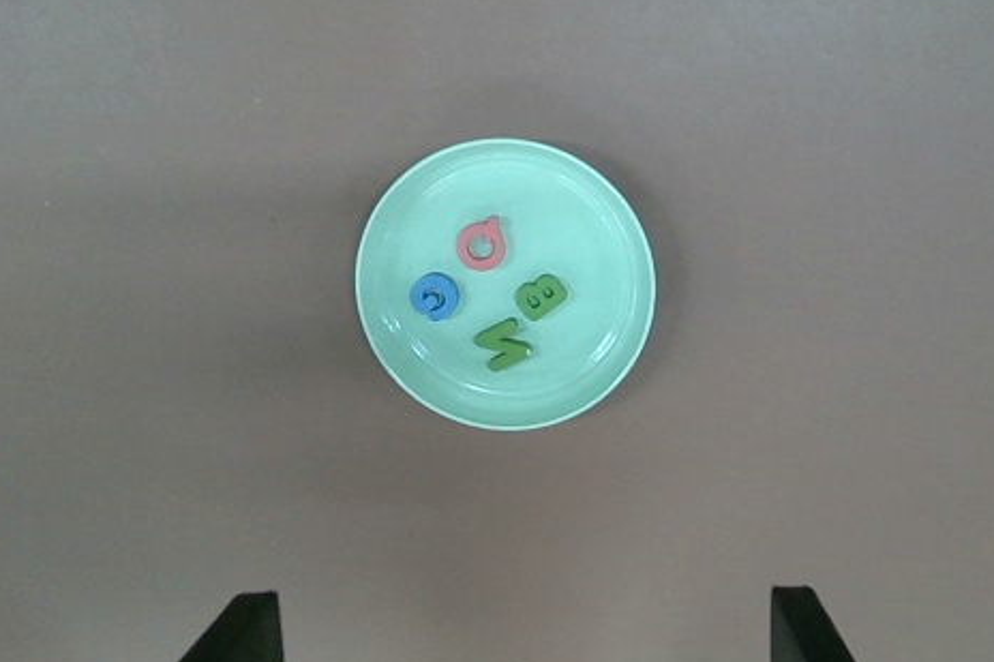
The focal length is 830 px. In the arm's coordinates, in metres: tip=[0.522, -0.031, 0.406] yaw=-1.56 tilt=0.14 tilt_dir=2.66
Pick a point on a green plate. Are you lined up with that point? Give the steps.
Green plate: pixel (590, 232)
Where the gripper would land: (600, 244)
Gap right in the picture ≈ -0.006 m
Gap up in the picture ≈ 0.007 m
Picture right, in the arm's axes = (cos(yaw), sin(yaw)) = (cos(-1.56), sin(-1.56)) = (0.011, -1.000)
Picture up, in the arm's axes = (-sin(yaw), cos(yaw)) = (1.000, 0.011)
Move = gap right * picture right + gap up * picture up = -0.006 * (0.011, -1.000) + 0.007 * (1.000, 0.011) = (0.007, 0.006) m
New position = tip + move = (0.522, -0.031) + (0.007, 0.006) = (0.529, -0.025) m
Distance to move = sqrt(0.007^2 + 0.006^2) = 0.009 m
Lined up (within 0.02 m)? 0.009 < 0.02, so yes
